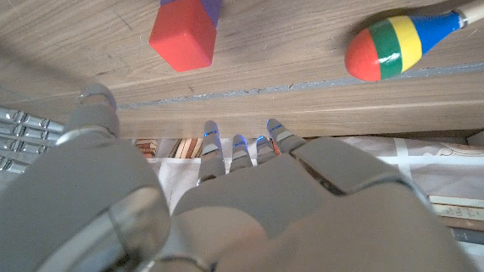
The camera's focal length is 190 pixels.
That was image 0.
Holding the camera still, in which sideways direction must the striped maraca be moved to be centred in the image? left
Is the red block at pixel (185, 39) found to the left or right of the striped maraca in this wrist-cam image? left
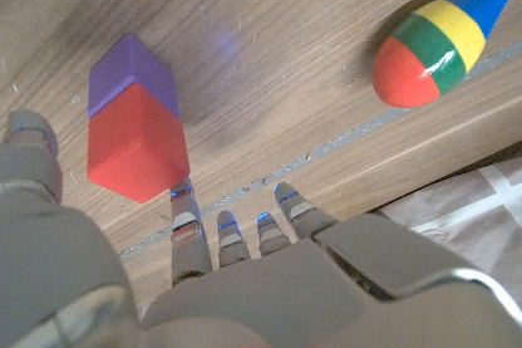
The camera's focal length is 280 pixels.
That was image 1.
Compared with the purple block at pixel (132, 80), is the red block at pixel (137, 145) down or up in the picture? down
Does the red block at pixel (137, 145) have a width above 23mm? yes
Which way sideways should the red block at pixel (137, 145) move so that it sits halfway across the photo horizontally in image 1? right
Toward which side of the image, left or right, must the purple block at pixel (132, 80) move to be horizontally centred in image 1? right
